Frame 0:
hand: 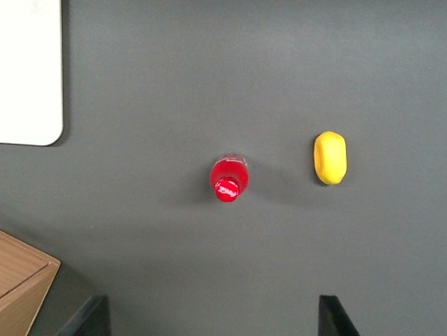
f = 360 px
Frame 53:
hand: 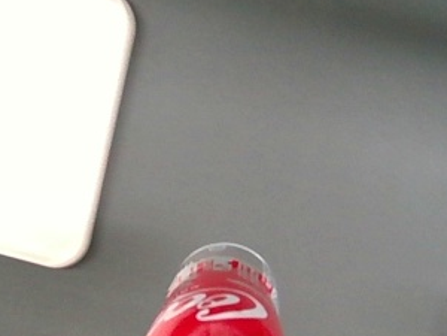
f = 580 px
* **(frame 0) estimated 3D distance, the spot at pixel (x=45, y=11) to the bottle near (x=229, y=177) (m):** 0.41
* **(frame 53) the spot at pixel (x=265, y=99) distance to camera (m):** 0.54
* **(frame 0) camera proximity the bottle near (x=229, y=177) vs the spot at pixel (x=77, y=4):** bottle near (x=229, y=177)
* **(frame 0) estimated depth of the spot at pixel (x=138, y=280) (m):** 0.62
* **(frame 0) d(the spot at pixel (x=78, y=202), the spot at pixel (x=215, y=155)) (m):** 0.25
